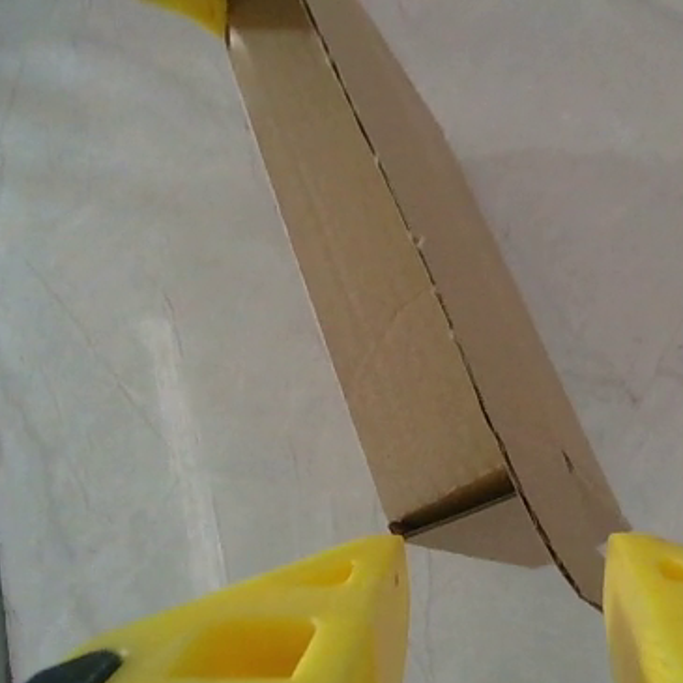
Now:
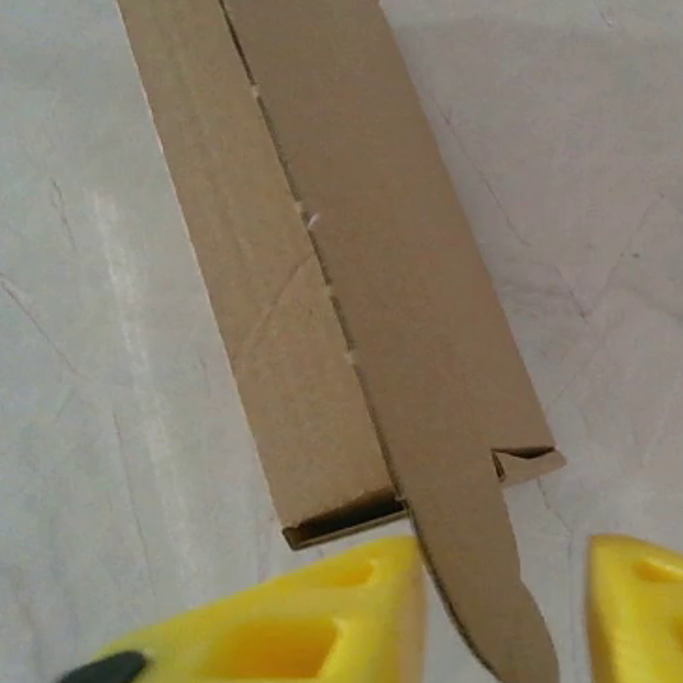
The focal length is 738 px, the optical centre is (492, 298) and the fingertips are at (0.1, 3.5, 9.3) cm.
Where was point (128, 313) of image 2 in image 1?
[226, 410]
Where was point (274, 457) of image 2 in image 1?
[380, 465]
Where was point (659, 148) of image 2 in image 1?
out of view
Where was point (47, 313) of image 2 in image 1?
[157, 411]
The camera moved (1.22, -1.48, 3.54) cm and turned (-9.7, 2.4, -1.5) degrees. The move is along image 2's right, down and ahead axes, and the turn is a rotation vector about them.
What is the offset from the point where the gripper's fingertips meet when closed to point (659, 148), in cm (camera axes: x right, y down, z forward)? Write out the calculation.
Same point in image 1: out of view, so can't triangulate
Estimated depth ~ 30.0 cm
Right of the camera = (x - centre x) * depth / focal length = (659 - 492) * 30.0 / 738 = 6.8 cm
Down from the camera = (y - centre y) * depth / focal length = (148 - 298) * 30.0 / 738 = -6.1 cm
Offset = (right, down, depth) - fingertips = (6.8, -6.1, 30.0) - (0.1, 3.5, 9.3) = (6.7, -9.6, 20.7) cm
Between the fingers? no
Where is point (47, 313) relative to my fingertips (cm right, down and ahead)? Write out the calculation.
Same point in image 1: (157, 411)
Lens distortion: small
Without the rotation = (157, 411) rotated by (9.7, -2.4, 1.5) degrees = (121, 277)
Shift in x = 121 - 47 = 74 px
Pixels from centre = 121 - 492 = -371 px
Depth = (focal length * move right - pixels from centre * move ahead) / shift = (738 * 1.22 - (-371) * 3.54) / 74 = (900.36 - (-1313.34)) / 74 = 2213.7 / 74 = 29.9 cm
Right of the camera ~ -18.2 cm
Down from the camera ~ 0.6 cm
Offset = (right, down, depth) - fingertips = (-18.2, 0.6, 29.9) - (0.1, 3.5, 9.3) = (-18.3, -2.9, 20.6) cm
Between the fingers? no
